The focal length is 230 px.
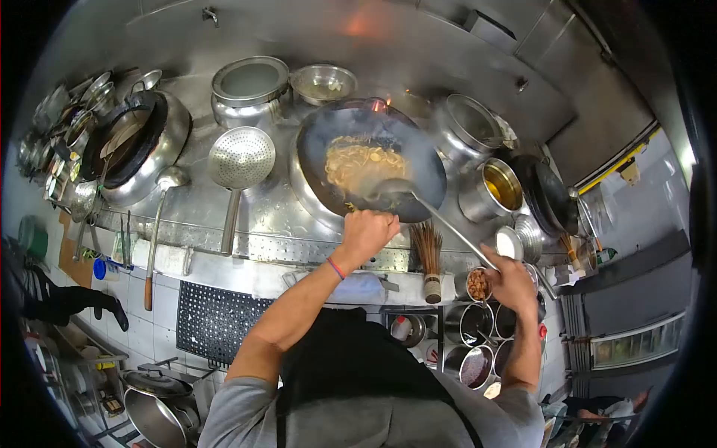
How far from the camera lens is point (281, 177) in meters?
0.76

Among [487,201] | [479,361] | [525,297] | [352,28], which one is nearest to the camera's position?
[525,297]

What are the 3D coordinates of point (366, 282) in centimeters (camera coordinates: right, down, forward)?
(2.9, 17.9, 60.3)

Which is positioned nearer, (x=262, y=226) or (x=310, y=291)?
(x=310, y=291)

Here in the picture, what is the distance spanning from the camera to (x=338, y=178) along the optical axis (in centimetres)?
63.9

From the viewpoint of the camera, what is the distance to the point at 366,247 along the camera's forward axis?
422 millimetres

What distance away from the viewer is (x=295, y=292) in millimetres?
373

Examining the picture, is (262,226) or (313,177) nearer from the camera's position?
(313,177)

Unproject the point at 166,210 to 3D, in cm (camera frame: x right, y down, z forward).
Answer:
(-67.2, -2.0, 61.5)

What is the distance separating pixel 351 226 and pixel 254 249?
0.38m

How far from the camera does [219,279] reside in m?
0.56

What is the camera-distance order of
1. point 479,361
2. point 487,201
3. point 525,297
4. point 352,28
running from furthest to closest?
1. point 352,28
2. point 487,201
3. point 479,361
4. point 525,297

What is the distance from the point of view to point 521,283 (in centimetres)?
30.8

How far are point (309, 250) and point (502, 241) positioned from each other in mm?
697

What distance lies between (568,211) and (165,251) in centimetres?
181.2

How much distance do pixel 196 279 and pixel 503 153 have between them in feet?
4.86

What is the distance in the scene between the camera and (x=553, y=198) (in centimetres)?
90.3

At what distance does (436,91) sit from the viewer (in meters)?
1.07

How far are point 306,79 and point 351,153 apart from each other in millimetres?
527

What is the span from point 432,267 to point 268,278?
479 mm

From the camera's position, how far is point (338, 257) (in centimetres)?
42.3

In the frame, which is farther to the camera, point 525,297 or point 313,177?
point 313,177

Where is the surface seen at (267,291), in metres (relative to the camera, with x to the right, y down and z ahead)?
(-0.237, 0.206, 0.569)
